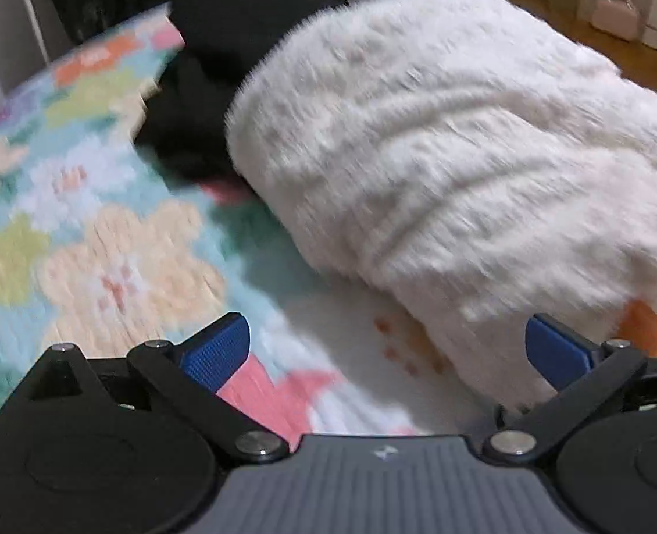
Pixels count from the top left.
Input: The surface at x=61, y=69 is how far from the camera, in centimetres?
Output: 56.9
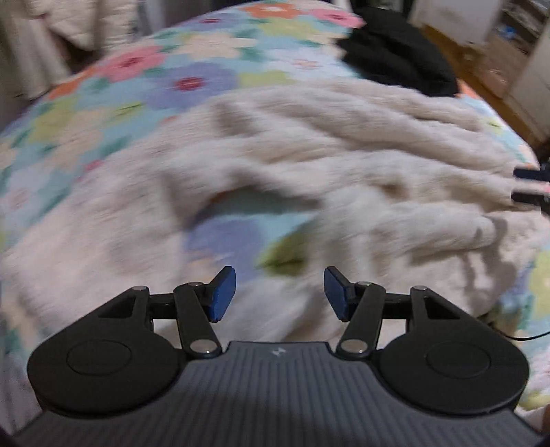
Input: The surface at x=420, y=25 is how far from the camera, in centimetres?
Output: 200.3
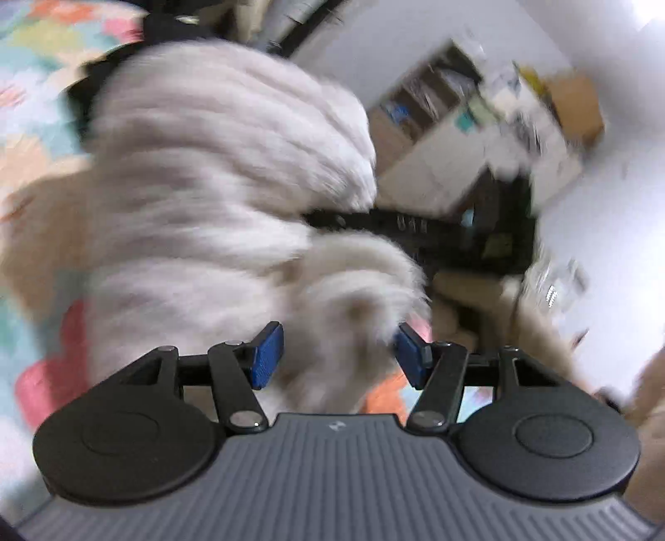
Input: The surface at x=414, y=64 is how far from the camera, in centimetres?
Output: 218.8
